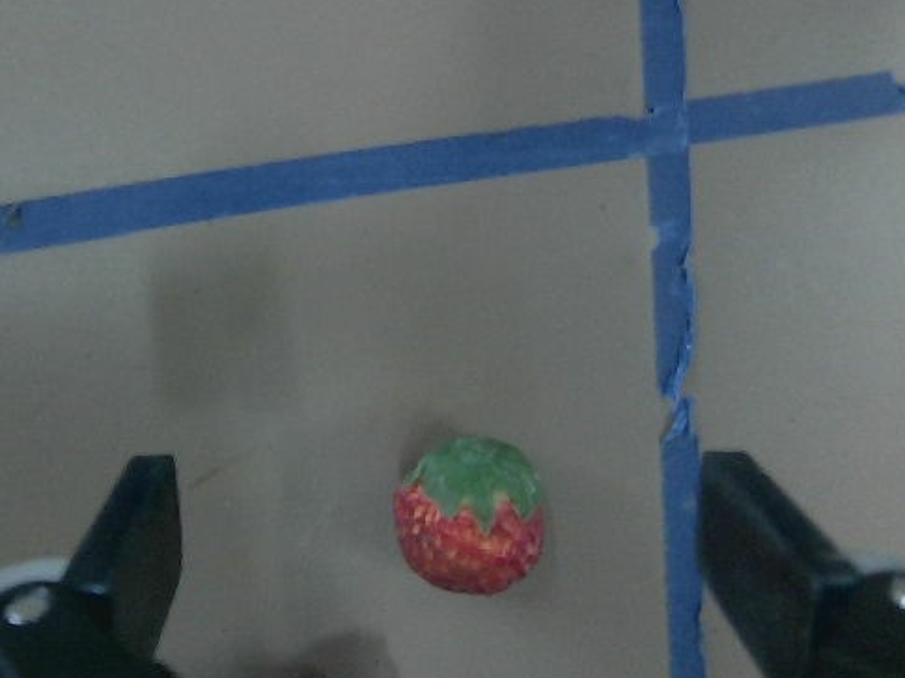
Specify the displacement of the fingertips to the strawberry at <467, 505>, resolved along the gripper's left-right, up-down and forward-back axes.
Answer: Right 7 millimeters / down 12 millimeters / forward 14 millimeters.
